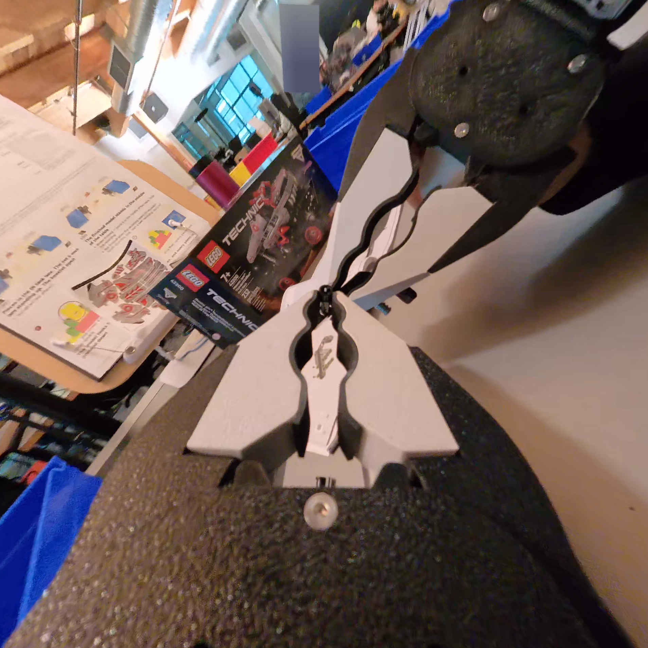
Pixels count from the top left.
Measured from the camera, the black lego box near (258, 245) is 38 centimetres away.
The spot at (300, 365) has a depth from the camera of 11 centimetres.
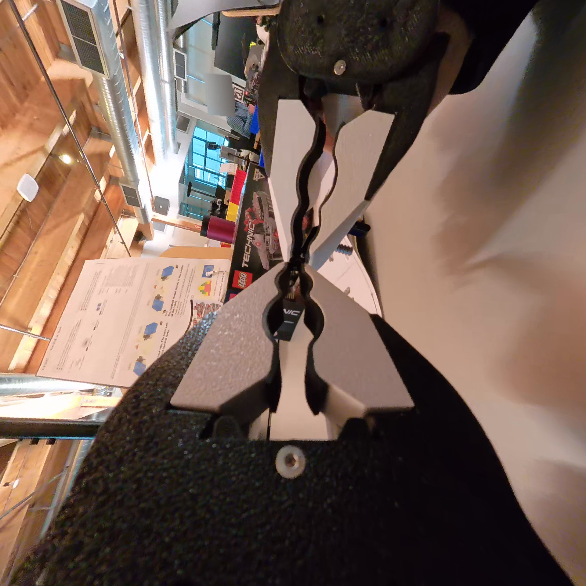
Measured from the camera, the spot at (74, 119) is 390 centimetres away.
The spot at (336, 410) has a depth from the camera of 7 centimetres.
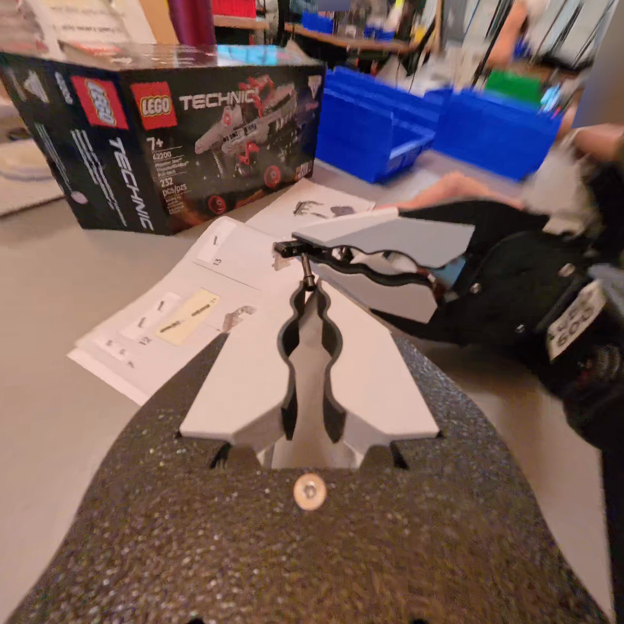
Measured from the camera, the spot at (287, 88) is 31 centimetres away.
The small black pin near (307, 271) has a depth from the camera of 15 centimetres.
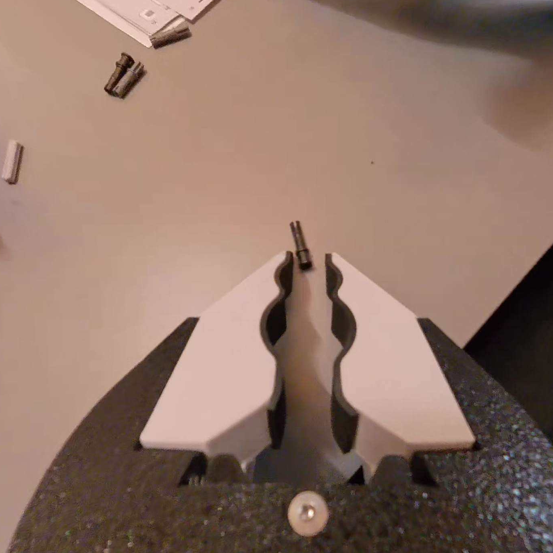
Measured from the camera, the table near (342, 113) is 18 centimetres away.
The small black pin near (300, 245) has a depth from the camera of 15 centimetres.
